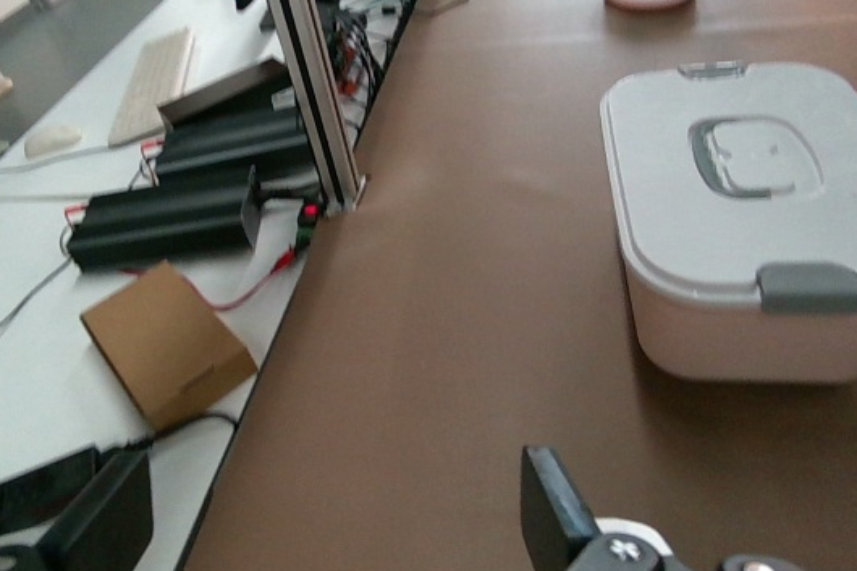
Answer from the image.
Q1. How big is the gap between the gripper tips and the box at 741,235?
[a] 44 cm [b] 71 cm [c] 28 cm [d] 114 cm
A1. [a]

